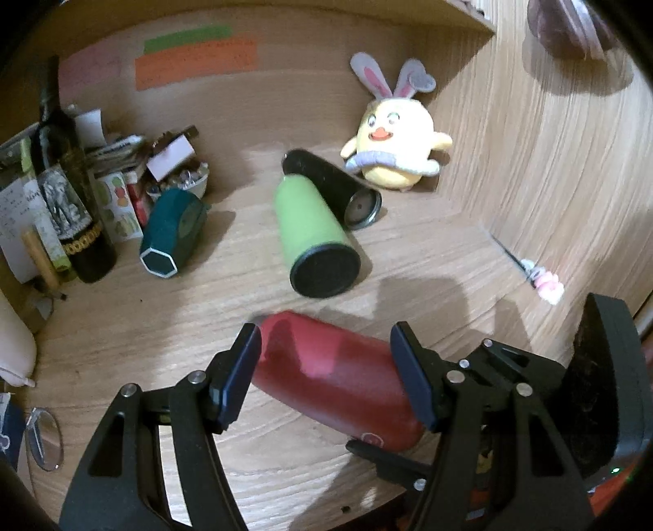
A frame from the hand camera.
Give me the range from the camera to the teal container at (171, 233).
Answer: 22.3 centimetres.
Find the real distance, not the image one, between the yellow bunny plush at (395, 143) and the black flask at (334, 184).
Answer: 15.0 centimetres.
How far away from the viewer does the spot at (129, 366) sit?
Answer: 15.8 centimetres.
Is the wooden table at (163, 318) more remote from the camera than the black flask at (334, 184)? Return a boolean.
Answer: False
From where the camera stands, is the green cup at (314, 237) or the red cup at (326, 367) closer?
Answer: The red cup.
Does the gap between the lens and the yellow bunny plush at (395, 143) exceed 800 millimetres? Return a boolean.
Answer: False
